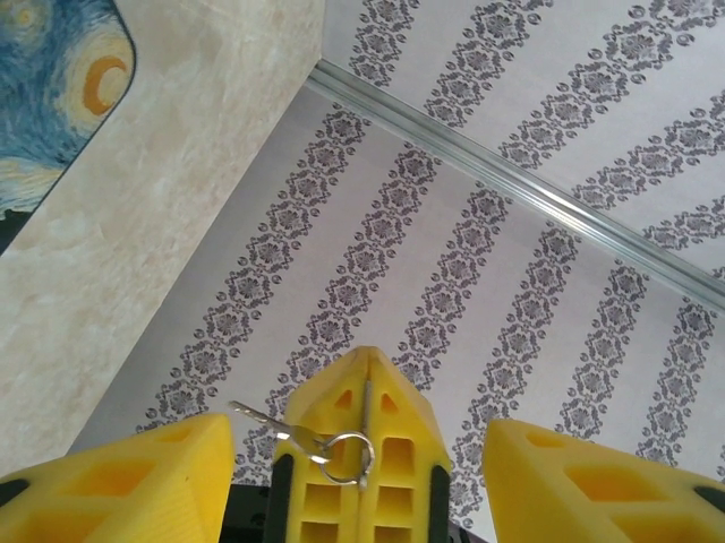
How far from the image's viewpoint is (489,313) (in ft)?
2.273

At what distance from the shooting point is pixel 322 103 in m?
0.724

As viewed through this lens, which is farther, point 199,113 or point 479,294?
point 479,294

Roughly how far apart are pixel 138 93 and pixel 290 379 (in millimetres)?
432

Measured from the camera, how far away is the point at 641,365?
2.338 feet

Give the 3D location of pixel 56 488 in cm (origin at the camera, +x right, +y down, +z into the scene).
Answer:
(-4.2, 3.0, 6.2)

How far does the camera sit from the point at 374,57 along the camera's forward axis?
0.654 meters

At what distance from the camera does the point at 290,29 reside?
484mm

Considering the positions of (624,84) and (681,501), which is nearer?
(681,501)

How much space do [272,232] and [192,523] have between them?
61.2 centimetres

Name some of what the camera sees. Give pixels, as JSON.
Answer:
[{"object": "key", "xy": [261, 417]}, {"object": "small silvery ring", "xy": [347, 454]}]

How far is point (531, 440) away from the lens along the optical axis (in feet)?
0.260

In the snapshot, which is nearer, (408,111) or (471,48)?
(471,48)

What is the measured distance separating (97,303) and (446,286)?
1.567 feet

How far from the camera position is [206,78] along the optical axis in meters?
0.367

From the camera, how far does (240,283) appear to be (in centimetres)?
64.3

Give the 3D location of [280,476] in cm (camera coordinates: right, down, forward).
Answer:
(-2.1, 5.6, 12.3)

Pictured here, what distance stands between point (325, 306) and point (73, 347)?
340 mm
